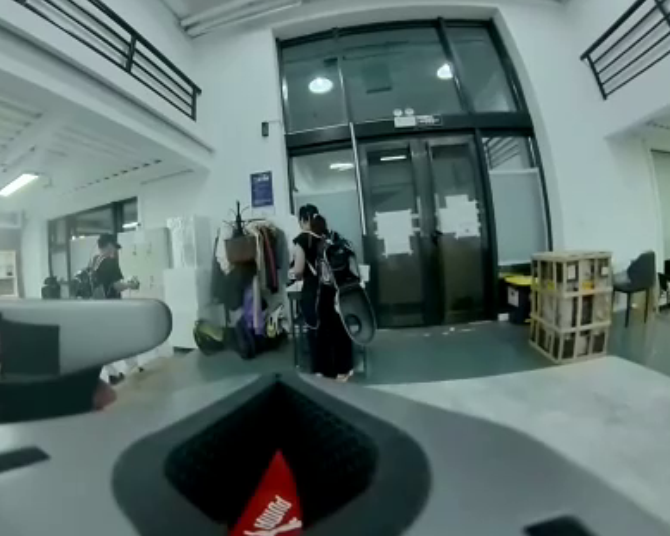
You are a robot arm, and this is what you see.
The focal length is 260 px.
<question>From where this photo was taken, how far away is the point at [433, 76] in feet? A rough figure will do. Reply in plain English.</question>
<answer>The point at [433, 76] sits about 10 feet away.</answer>
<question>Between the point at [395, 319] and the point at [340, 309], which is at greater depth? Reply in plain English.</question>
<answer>The point at [395, 319], I'd say.</answer>
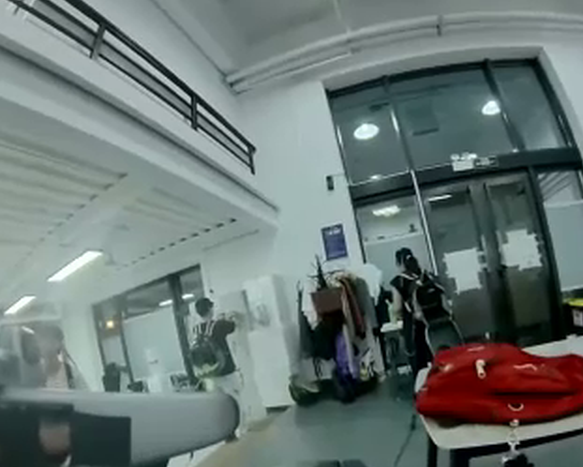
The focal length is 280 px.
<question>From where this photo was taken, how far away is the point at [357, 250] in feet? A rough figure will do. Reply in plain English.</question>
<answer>The point at [357, 250] sits about 12 feet away.</answer>
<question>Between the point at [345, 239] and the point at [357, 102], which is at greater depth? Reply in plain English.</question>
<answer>The point at [357, 102], I'd say.</answer>
